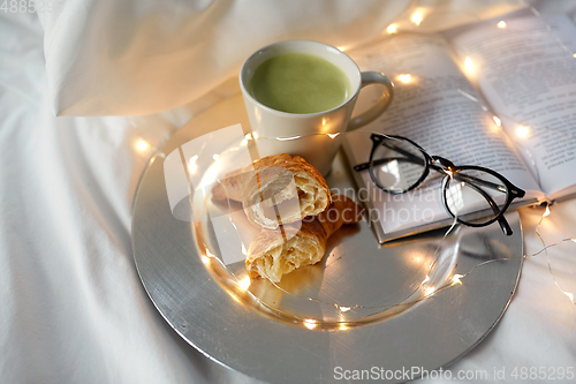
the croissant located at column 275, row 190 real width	5.7 centimetres
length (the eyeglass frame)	13.0 centimetres
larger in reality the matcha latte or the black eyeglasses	the black eyeglasses
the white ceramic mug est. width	11.9 centimetres
